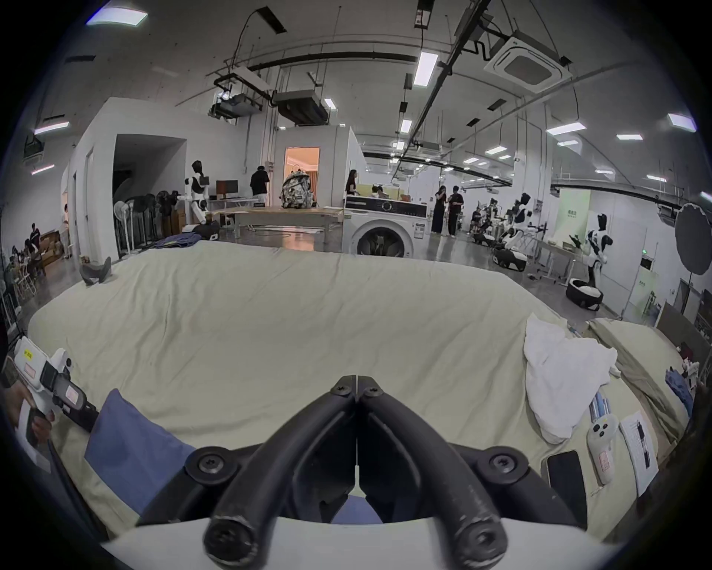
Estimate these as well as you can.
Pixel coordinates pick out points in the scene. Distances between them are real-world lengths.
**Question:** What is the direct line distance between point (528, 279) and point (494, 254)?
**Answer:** Around 0.95 meters

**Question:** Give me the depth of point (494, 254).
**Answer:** Around 3.76 meters

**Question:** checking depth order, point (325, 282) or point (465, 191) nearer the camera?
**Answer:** Point (325, 282)

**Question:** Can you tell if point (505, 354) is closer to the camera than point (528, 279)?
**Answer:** Yes

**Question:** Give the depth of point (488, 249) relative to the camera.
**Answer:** Around 5.36 meters

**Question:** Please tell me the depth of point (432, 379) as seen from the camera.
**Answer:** Around 0.32 meters

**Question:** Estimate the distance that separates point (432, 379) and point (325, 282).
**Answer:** Around 0.43 meters

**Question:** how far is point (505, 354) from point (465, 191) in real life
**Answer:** Around 7.74 meters

